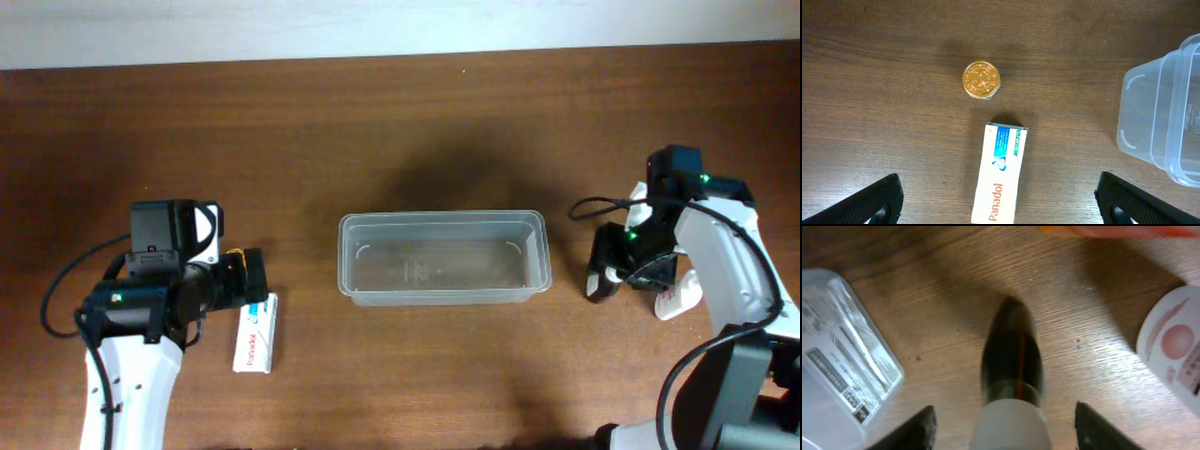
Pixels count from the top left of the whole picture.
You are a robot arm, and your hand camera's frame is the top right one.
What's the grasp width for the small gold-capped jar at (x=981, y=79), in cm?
Probably around 4.0 centimetres.
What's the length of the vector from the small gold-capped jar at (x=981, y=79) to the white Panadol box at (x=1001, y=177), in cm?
Looks like 11.3 centimetres.
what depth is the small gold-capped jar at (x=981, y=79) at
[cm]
Depth: 21.2 centimetres.
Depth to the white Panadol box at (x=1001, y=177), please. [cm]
About 23.1 centimetres from the camera.
